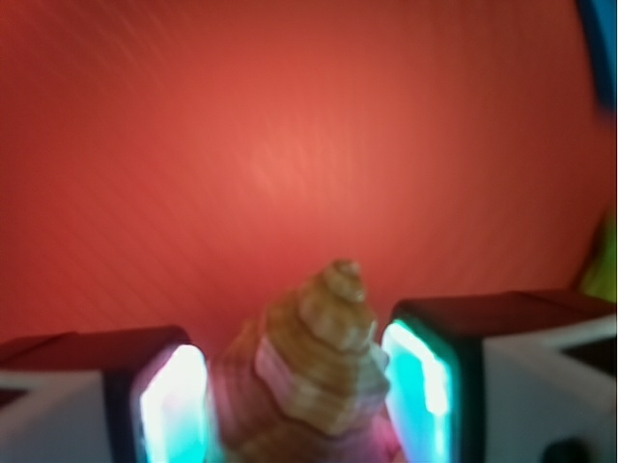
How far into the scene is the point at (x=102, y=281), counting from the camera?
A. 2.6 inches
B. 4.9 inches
B.
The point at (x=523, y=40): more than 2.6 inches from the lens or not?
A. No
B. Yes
B.
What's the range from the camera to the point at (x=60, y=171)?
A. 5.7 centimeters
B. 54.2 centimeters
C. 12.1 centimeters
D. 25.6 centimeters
C.
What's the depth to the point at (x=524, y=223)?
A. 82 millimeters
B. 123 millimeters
B.
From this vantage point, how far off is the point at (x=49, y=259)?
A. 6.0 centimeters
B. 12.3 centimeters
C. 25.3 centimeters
B.
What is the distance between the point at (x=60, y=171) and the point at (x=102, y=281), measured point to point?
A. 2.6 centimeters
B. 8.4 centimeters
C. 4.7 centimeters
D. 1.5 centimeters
C.
